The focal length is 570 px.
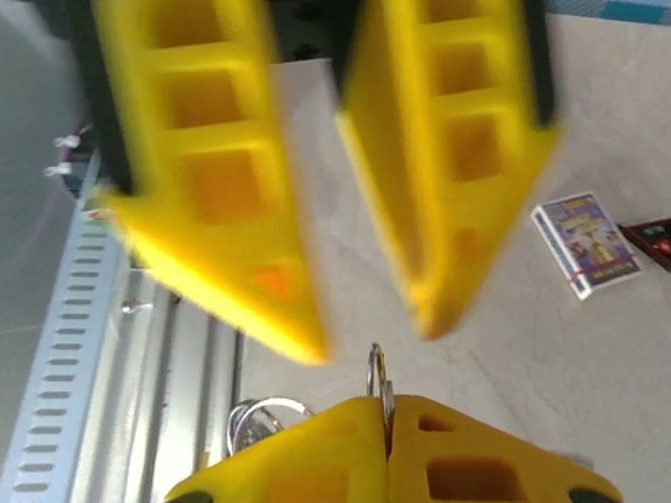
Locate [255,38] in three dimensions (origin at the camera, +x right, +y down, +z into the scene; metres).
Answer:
(-0.011, -0.029, 0.077)

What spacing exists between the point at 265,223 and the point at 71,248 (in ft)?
1.33

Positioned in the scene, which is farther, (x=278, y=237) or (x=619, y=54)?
(x=619, y=54)

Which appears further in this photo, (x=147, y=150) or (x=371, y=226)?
(x=371, y=226)

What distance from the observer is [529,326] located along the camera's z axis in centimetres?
44.4

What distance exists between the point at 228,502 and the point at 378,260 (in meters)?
0.40

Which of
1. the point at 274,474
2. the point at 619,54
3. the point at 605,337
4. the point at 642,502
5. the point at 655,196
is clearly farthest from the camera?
the point at 619,54

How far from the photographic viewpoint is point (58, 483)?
365mm

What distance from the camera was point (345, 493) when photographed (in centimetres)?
7.3

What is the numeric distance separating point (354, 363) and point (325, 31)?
1.036ft

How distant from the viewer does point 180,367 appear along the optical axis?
1.329 ft

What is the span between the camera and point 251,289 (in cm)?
7.8

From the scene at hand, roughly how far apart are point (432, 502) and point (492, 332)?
1.292 ft

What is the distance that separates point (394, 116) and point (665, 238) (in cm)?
48.8

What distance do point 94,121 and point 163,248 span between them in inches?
0.72

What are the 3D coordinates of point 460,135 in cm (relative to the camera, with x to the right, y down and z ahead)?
(1.9, -1.8, 8.5)

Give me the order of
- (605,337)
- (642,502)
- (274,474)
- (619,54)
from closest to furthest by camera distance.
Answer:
(274,474)
(642,502)
(605,337)
(619,54)

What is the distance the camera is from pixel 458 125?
84 millimetres

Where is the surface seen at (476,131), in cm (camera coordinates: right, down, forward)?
(2.2, -1.9, 8.6)

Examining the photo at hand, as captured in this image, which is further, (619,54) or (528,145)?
(619,54)

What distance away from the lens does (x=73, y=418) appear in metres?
0.38

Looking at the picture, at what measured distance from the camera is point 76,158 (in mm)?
477

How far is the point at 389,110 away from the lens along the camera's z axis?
0.10 meters
